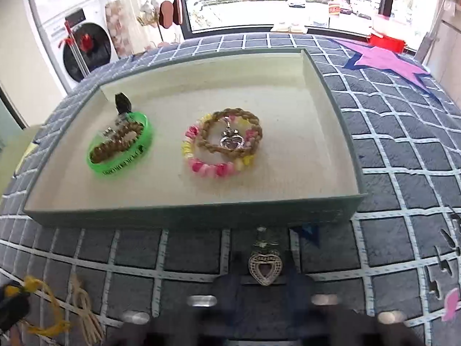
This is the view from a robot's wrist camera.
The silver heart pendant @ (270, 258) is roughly 19mm across.
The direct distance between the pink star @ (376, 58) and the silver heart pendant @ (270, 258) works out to 380mm.
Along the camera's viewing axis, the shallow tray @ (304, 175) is 159mm out.
